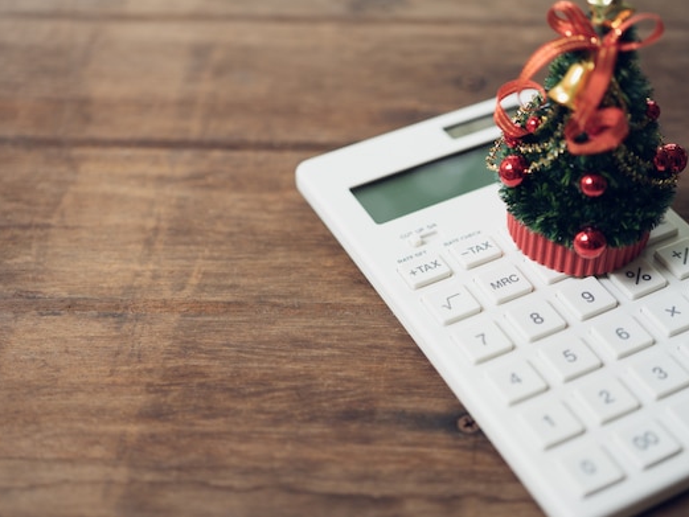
camera range to the spot at x=60, y=417: 0.452 m
the calculator display screen at x=425, y=184 depth value: 0.515 m
Distance (the percent button at x=639, y=279, the red ribbon bow at x=597, y=82): 0.076 m
distance from camera to the miniature christmas tree at x=585, y=143: 0.432 m
depth of the percent button at x=639, y=279: 0.469 m
camera depth of the red ribbon bow at x=597, y=82: 0.423 m
range to the multiplication button at x=672, y=314: 0.457 m
